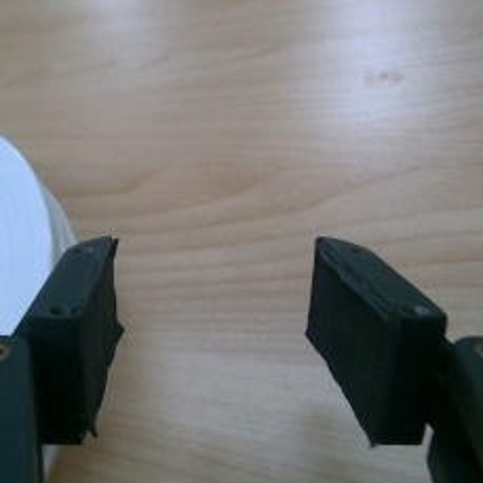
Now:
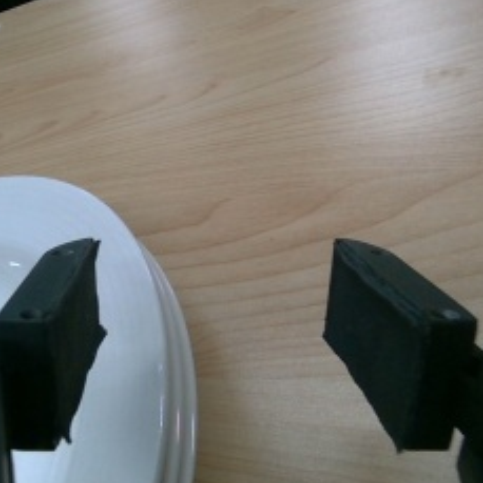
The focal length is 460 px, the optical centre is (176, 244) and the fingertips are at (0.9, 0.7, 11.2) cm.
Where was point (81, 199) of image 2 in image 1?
[8, 155]
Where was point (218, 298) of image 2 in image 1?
[131, 267]
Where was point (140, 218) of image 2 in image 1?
[67, 180]
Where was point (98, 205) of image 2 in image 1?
[21, 164]
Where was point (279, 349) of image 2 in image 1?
[183, 322]
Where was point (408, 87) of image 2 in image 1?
[349, 85]
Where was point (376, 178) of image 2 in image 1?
[303, 167]
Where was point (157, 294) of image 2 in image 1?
[53, 253]
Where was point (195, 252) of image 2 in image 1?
[116, 219]
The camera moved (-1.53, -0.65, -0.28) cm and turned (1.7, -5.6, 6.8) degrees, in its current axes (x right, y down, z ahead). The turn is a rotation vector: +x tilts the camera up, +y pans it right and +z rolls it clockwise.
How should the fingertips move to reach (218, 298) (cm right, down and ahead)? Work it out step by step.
In image 1: (131, 267)
Lens distortion: small
Without the rotation = (131, 267) rotated by (-1.7, 5.6, -6.8) degrees = (180, 283)
Parallax in x = 180 − 218 = -38 px
Pixels from centre = 180 − 176 = 4 px
Depth = (focal length × move right − pixels from centre × move ahead) ÷ parallax = (460 × (-1.53) − 4 × (-0.28)) ÷ (-38) = (-703.8 − (-1.12)) ÷ (-38) = -702.68 ÷ (-38) = 18.5 cm
Right of the camera = (x − centre x) × depth ÷ focal length = (218 − 176) × 18.5 ÷ 460 = 1.7 cm
Down from the camera = (y − centre y) × depth ÷ focal length = (298 − 244) × 18.5 ÷ 460 = 2.2 cm
Offset = (right, down, depth) − fingertips = (1.7, 2.2, 18.5) − (0.9, 0.7, 11.2) = (0.8, 1.5, 7.3) cm
If I closed now, would that point be between the fingertips? no
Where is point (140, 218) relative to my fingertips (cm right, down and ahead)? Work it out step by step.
In image 1: (67, 180)
Lens distortion: small
Without the rotation = (67, 180) rotated by (-1.7, 5.6, -6.8) degrees = (108, 205)
Parallax in x = 108 − 140 = -32 px
Pixels from centre = 108 − 176 = -68 px
Depth = (focal length × move right − pixels from centre × move ahead) ÷ parallax = (460 × (-1.53) − (-68) × (-0.28)) ÷ (-32) = (-703.8 − 19.04) ÷ (-32) = -722.84 ÷ (-32) = 22.6 cm
Right of the camera = (x − centre x) × depth ÷ focal length = (140 − 176) × 22.6 ÷ 460 = -1.8 cm
Down from the camera = (y − centre y) × depth ÷ focal length = (218 − 244) × 22.6 ÷ 460 = -1.3 cm
Offset = (right, down, depth) − fingertips = (-1.8, -1.3, 22.6) − (0.9, 0.7, 11.2) = (-2.7, -2.0, 11.4) cm
If I closed now, would that point be between the fingertips? no
